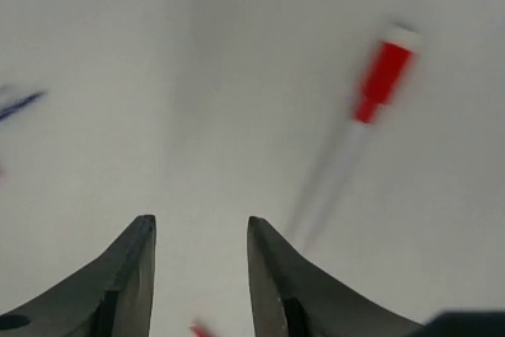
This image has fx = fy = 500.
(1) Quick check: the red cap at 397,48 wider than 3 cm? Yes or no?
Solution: no
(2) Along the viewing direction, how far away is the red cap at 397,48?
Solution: Its depth is about 20.3 cm.
